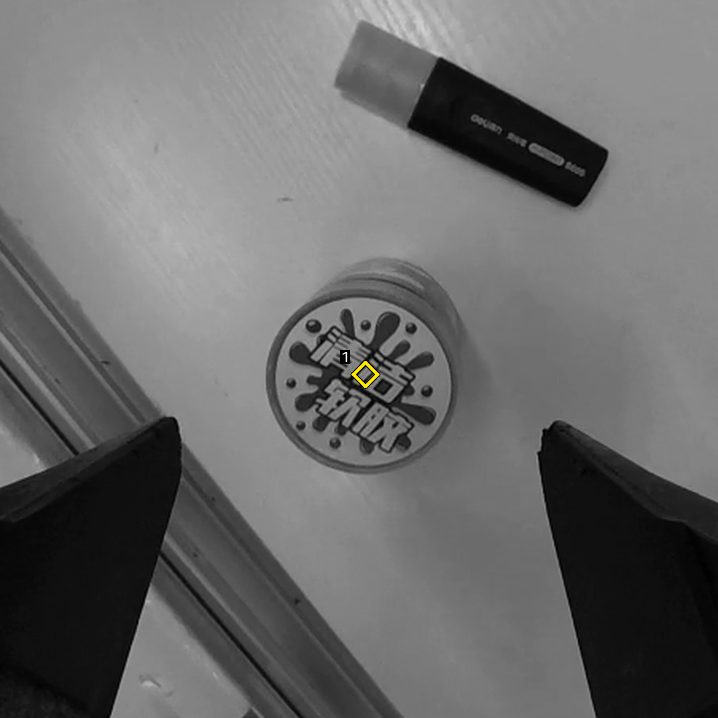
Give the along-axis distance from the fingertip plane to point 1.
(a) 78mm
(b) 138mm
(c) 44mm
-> c
